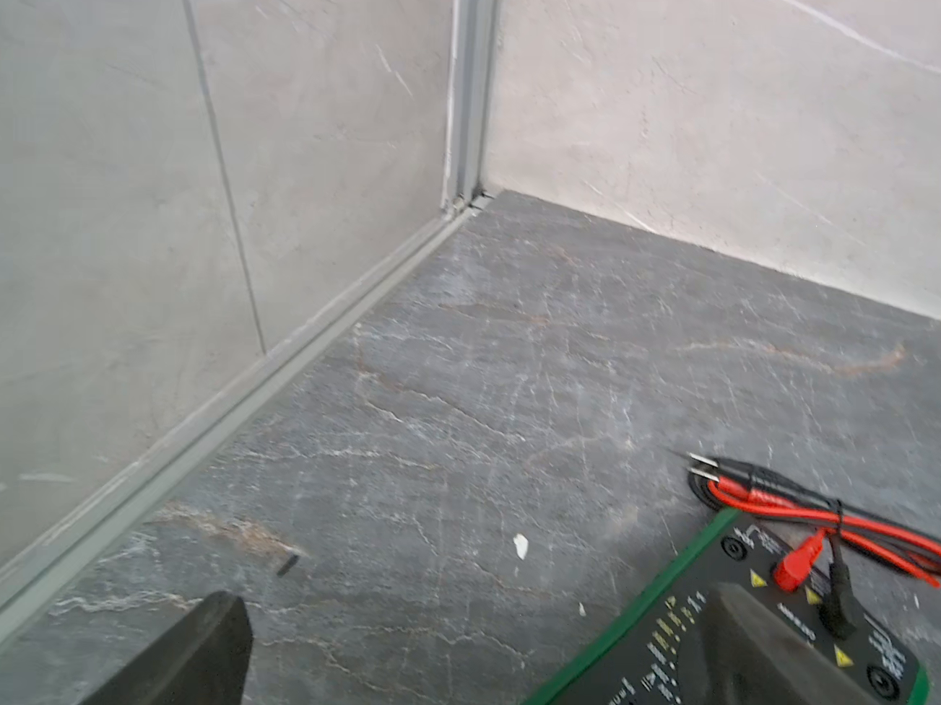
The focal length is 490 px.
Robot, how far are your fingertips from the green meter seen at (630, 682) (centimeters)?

9.6 cm

